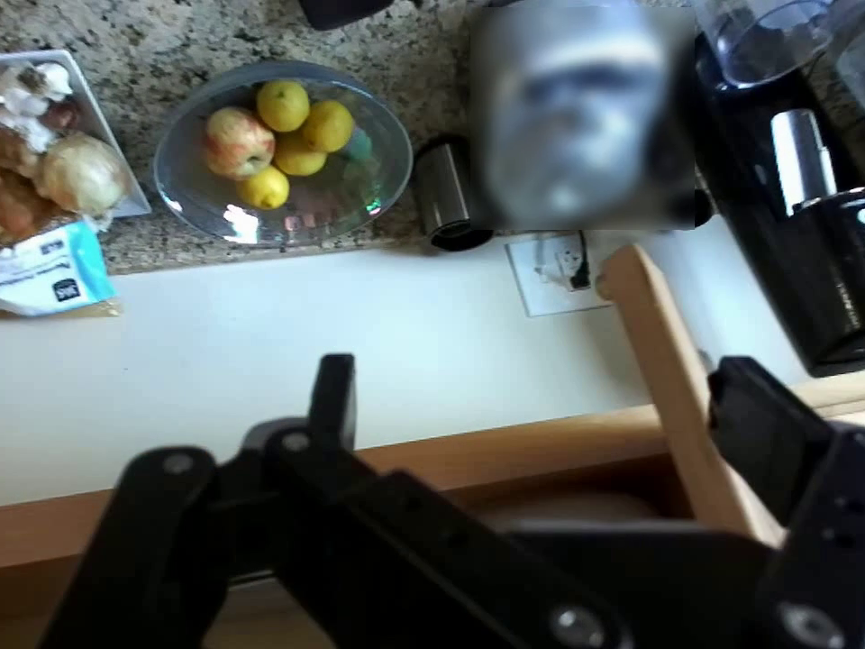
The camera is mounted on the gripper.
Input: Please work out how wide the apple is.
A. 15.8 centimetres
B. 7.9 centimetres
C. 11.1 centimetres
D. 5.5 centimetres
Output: B. 7.9 centimetres
